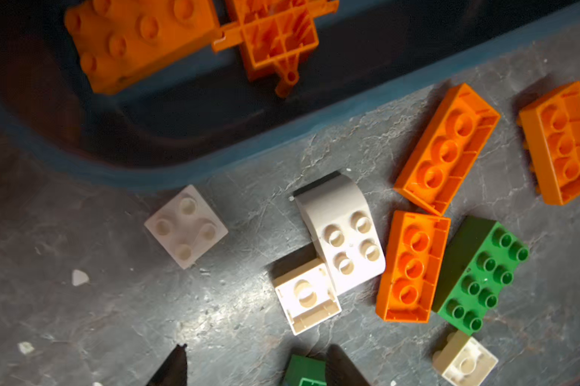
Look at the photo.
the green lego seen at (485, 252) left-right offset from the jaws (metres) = 0.139 right
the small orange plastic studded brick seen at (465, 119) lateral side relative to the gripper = right
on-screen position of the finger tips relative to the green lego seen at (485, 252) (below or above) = below
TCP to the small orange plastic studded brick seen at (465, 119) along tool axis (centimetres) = 9.3
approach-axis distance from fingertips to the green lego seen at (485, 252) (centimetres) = 6.4
